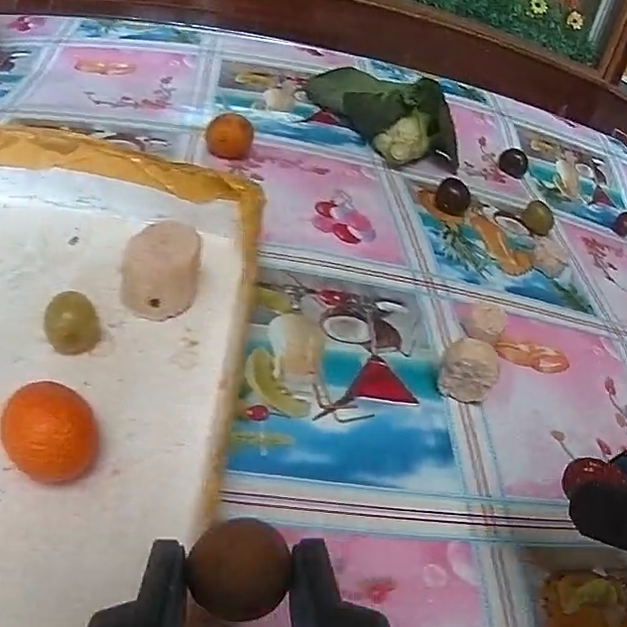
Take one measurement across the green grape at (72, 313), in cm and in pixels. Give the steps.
Real span: about 2.7 cm
Endpoints: (72, 291), (72, 355)
Apparent span = 355 - 291 = 64 px
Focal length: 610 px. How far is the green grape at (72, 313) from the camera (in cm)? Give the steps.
Depth = focal length * real span / apparent span = 610 * 2.7 / 64 = 25.7 cm
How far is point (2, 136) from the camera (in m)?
0.282
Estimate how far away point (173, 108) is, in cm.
43.3
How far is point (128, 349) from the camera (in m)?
0.257
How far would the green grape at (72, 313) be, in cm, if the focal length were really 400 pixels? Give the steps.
Depth = focal length * real span / apparent span = 400 * 2.7 / 64 = 16.9 cm
